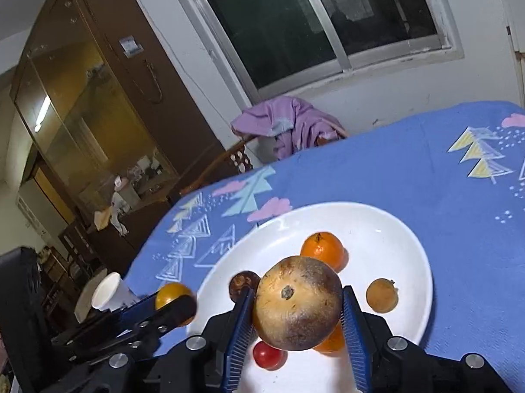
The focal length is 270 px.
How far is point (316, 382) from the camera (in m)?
0.197
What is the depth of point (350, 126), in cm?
123.8
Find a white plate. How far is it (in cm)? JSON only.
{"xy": [312, 391], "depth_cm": 19.2}
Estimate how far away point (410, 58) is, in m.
0.989
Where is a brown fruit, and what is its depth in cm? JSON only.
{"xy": [297, 308], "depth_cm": 10.3}
